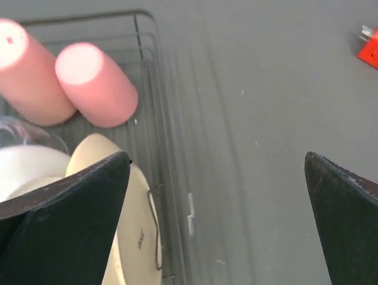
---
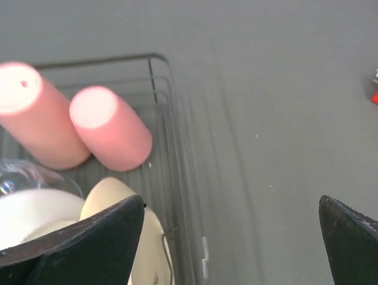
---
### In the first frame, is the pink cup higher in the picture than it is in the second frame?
yes

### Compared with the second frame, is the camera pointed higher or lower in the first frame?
lower

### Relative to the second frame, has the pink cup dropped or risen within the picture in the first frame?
risen

